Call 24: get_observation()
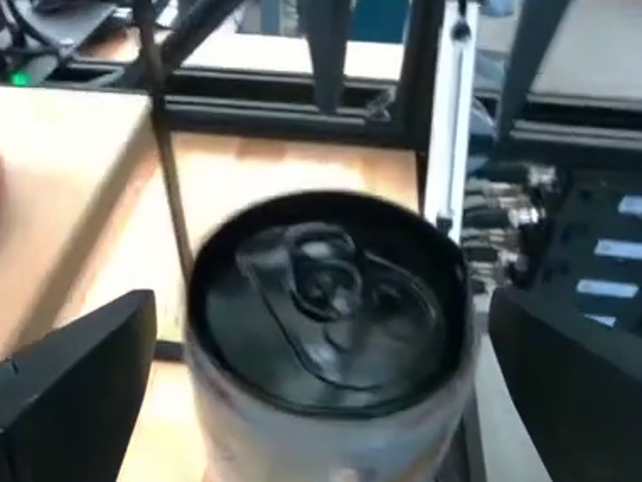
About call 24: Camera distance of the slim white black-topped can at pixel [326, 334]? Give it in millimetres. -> It's 96 mm away.
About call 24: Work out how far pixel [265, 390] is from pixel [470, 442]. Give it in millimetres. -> Best guess: 189 mm.
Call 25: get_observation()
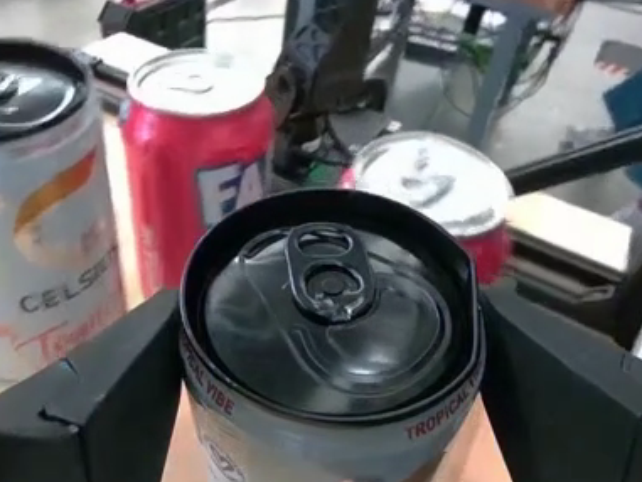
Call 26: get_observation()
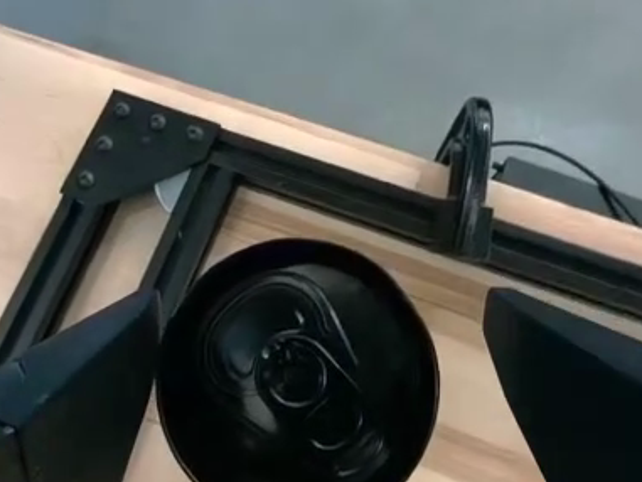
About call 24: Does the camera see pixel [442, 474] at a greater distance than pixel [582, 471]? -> yep
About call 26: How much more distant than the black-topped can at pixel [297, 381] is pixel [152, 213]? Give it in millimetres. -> Estimated 165 mm.
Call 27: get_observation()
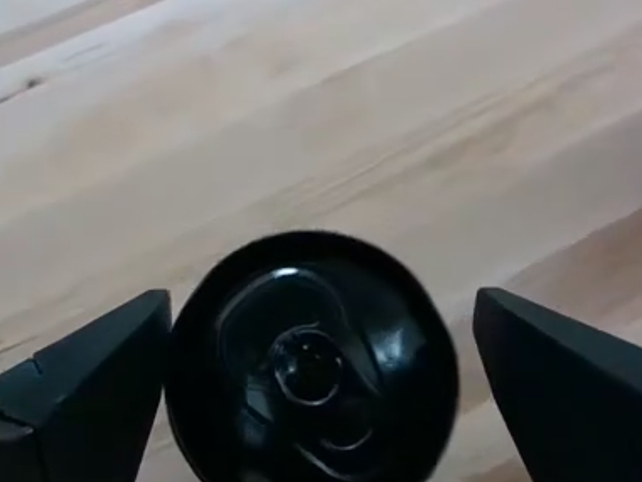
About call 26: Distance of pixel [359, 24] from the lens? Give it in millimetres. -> Maybe 1300 mm.
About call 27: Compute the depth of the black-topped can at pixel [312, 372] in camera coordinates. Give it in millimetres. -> The black-topped can at pixel [312, 372] sits about 90 mm away.
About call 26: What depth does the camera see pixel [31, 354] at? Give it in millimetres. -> Estimated at 74 mm.
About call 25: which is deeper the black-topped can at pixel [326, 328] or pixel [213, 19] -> Probably pixel [213, 19].
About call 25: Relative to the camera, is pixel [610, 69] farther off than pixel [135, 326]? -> yep
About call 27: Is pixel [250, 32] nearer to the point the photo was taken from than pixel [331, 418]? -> nope
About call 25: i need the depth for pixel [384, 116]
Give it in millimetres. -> 702 mm from the camera.
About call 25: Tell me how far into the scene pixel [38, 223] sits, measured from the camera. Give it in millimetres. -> 136 mm.
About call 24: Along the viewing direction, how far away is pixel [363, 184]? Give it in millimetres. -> Roughly 381 mm.
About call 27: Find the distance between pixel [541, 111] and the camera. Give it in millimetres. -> The camera is 293 mm from pixel [541, 111].
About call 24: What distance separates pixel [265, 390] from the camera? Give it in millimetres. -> It's roughly 89 mm from the lens.
